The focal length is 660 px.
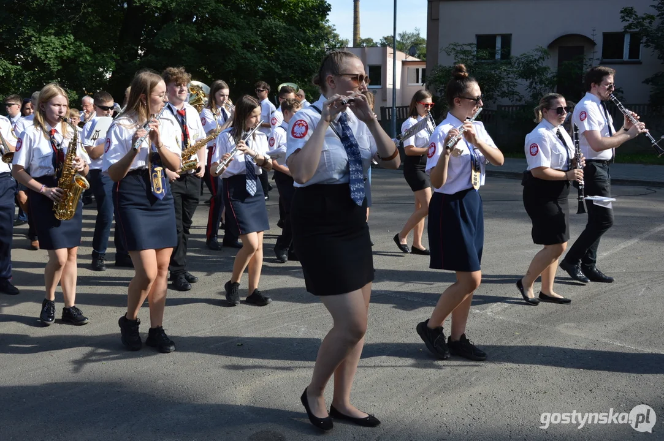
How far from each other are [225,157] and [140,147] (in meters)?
1.42

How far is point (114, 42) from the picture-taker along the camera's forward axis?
23781 mm

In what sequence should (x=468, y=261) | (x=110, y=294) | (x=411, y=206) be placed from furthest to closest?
1. (x=411, y=206)
2. (x=110, y=294)
3. (x=468, y=261)

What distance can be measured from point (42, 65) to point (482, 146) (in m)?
20.7

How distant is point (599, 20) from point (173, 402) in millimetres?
27692

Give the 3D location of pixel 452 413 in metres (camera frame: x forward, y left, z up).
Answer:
(3.89, -0.71, -1.14)

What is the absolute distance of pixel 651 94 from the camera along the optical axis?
25.3 meters

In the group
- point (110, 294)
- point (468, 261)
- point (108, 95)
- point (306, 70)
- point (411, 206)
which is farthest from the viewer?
point (306, 70)

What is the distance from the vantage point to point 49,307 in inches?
221

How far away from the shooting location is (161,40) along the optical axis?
21.5 m

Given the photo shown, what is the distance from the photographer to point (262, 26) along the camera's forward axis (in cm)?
2352

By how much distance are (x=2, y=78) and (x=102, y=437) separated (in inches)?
819

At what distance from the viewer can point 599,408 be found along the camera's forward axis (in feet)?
12.9

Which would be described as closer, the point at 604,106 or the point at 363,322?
the point at 363,322

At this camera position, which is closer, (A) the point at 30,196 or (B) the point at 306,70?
(A) the point at 30,196

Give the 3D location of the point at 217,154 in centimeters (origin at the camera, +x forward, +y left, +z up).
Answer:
(640, 111, 64)

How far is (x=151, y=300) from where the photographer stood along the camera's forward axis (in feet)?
16.1

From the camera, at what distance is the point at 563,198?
5.96 meters

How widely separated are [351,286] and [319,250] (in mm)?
254

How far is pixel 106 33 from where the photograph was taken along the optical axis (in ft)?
77.9

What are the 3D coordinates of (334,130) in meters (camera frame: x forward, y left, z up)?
(3.47, -0.01, 0.47)

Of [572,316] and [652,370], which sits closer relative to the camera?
[652,370]

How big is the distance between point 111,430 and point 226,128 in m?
3.45
